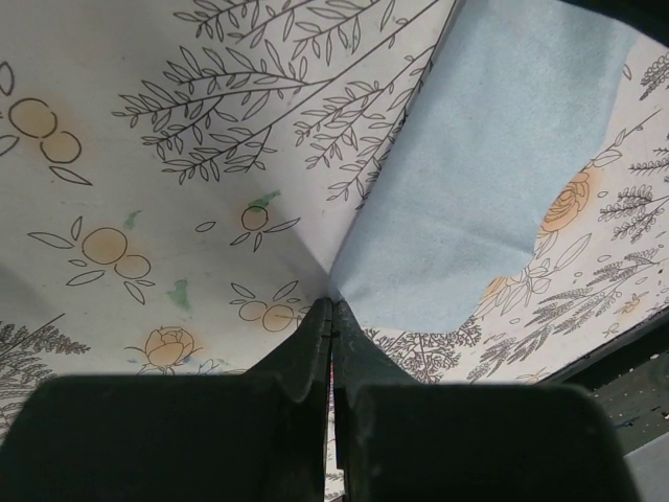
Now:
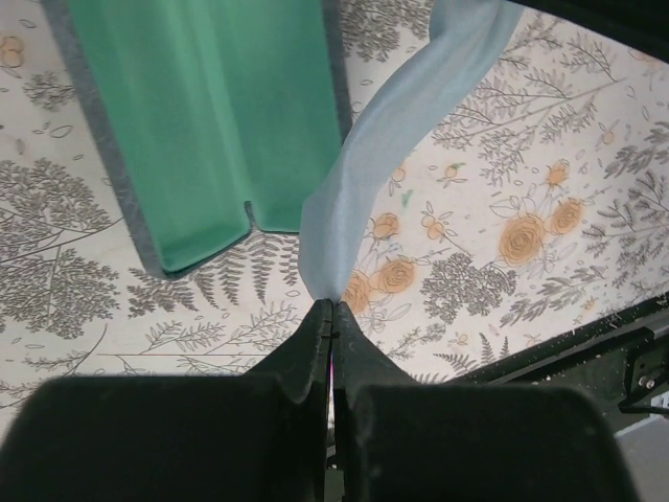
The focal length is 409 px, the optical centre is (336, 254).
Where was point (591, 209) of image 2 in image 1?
[614, 169]
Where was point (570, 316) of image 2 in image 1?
[596, 330]
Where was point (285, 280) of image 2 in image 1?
hidden
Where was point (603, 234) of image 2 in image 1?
[648, 201]
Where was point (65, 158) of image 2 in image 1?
out of view
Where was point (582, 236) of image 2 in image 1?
[602, 219]
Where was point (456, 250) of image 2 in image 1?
hidden
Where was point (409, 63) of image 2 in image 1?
out of view
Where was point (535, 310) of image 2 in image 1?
[529, 345]
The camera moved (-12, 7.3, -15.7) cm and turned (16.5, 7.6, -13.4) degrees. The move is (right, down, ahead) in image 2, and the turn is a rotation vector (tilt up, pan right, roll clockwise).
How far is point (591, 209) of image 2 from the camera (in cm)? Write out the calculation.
In image 1: (614, 169)
Lens distortion: small
Corrected for the turn = (614, 169) rotated by (-16.5, -7.6, 13.4) degrees = (540, 345)
Shift in y = 345 - 209 = 136 px
Pixels from centre = 345 - 254 = 91 px
Depth = (focal length × move down - pixels from centre × move ahead) / shift = (409 × 7.3 - 91 × (-15.7)) / 136 = (2985.7 - (-1428.7)) / 136 = 4414.4 / 136 = 32.5 cm
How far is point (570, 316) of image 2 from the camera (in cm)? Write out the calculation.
In image 1: (596, 330)
Lens distortion: small
Corrected for the turn = (596, 330) rotated by (-16.5, -7.6, 13.4) degrees = (512, 509)
Shift in y = 509 - 316 = 193 px
Pixels from centre = 509 - 254 = 255 px
Depth = (focal length × move down - pixels from centre × move ahead) / shift = (409 × 7.3 - 255 × (-15.7)) / 193 = (2985.7 - (-4003.5)) / 193 = 6989.2 / 193 = 36.2 cm
